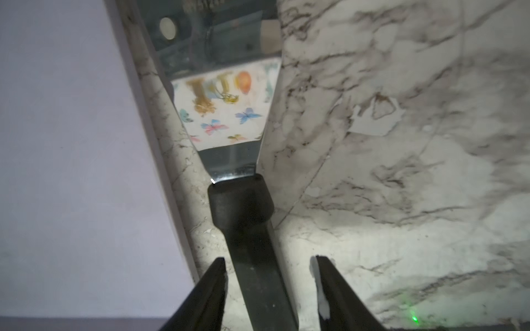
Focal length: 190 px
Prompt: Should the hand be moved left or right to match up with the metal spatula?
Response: It's left for the metal spatula.

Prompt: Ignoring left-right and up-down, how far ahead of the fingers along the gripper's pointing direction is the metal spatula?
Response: Approx. 13 millimetres.

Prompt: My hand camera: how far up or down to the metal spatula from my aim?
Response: Jog 81 millimetres up.

